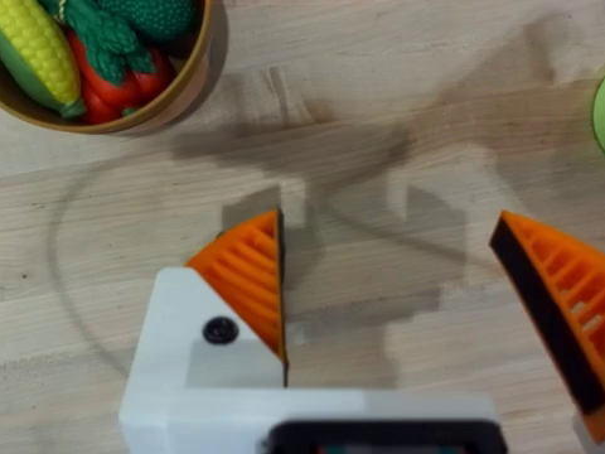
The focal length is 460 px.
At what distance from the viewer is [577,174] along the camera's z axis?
357 mm

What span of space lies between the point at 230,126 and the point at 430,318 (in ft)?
0.688

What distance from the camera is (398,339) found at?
0.354 meters

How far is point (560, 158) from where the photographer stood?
0.356m

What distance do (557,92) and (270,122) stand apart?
8.53 inches

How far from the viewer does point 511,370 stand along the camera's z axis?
14.17 inches

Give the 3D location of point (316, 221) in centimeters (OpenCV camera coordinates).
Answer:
(1.1, -0.4, 34.7)

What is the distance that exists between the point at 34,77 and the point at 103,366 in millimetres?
208

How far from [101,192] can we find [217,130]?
98 millimetres

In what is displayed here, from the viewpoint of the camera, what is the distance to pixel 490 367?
0.359m

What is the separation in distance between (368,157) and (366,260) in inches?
3.07

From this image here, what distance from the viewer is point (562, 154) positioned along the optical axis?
356 mm

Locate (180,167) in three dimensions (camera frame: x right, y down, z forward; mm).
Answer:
(-91, -45, 340)

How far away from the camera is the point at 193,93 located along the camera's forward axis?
0.299 m

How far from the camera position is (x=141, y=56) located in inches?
10.53

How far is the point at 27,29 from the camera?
0.839ft

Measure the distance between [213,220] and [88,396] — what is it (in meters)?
0.164

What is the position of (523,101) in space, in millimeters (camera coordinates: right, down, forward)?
(165, -94, 355)
